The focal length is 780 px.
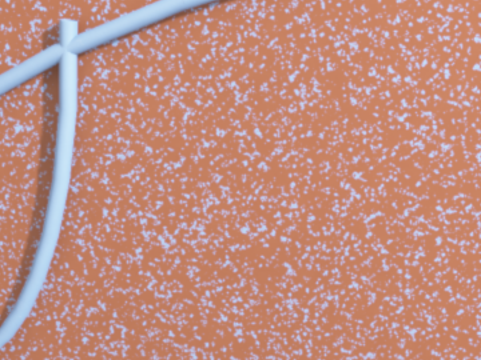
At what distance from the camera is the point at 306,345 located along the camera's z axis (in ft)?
0.84

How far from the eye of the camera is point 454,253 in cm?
23.9

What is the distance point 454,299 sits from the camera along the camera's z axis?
243mm

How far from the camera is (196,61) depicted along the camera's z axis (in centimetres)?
24.1

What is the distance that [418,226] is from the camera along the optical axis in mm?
239

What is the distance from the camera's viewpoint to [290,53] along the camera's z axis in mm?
234

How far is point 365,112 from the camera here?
0.23 m

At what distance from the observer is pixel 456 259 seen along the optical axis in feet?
0.79

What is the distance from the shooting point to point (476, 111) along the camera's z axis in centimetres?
22.7
